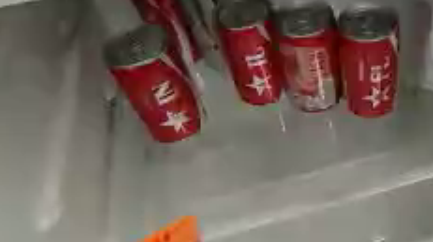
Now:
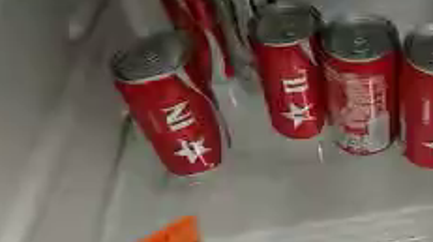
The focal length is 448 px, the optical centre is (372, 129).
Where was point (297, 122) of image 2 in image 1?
[259, 91]
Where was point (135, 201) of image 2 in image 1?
[130, 167]
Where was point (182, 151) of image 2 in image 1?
[168, 121]
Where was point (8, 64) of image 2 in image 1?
[26, 59]
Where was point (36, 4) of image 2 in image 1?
[35, 9]
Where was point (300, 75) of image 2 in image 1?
[259, 52]
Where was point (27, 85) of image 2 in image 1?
[40, 75]
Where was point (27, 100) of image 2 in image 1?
[42, 87]
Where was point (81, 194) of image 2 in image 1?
[89, 162]
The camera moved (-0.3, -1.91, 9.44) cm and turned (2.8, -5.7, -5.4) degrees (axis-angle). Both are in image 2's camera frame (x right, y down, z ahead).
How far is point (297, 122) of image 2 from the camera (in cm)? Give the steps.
Same point in image 1: (259, 91)
Lens distortion: small
Without the rotation = (259, 91) rotated by (-2.8, 5.7, 5.4) degrees = (309, 105)
Parallax in y = 105 - 122 = -17 px
Pixels from centre = 105 - 129 = -24 px
Depth = (focal length · move down - pixels from centre · move ahead) / parallax = (448 · (-1.91) - (-24) · 9.44) / (-17) = (-855.68 - (-226.56)) / (-17) = -629.12 / (-17) = 37.0 cm
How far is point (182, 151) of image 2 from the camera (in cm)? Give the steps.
Same point in image 1: (168, 121)
Lens distortion: small
Without the rotation = (168, 121) rotated by (-2.8, 5.7, 5.4) degrees = (220, 126)
Parallax in x = 220 - 182 = 38 px
Pixels from centre = 220 - 372 = -152 px
Depth = (focal length · move right - pixels from centre · move ahead) / parallax = (448 · (-0.3) - (-152) · 9.44) / 38 = (-134.4 - (-1434.88)) / 38 = 1300.48 / 38 = 34.2 cm
